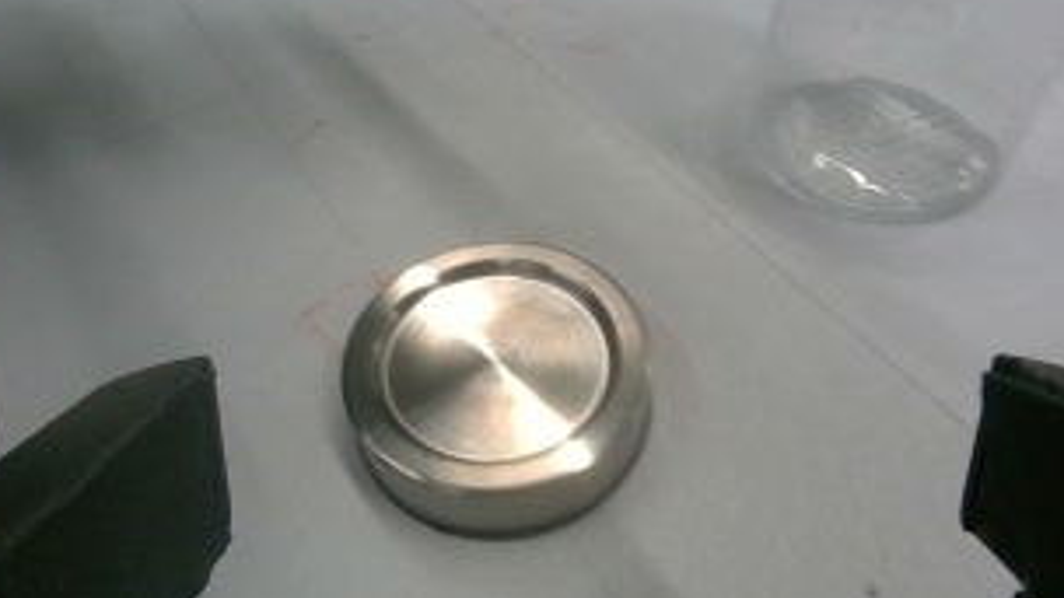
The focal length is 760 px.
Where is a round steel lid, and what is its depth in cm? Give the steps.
Pixel: (495, 382)
Edge pixels: (344, 389), (645, 389)
Span in pixels = 645 − 344 = 301 px
Real span ≈ 6.8 cm
Depth = focal length × real span / span in pixels = 760 × 6.8 / 301 = 17.2 cm
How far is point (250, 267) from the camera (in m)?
0.223
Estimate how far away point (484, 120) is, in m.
0.256
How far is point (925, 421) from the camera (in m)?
0.178
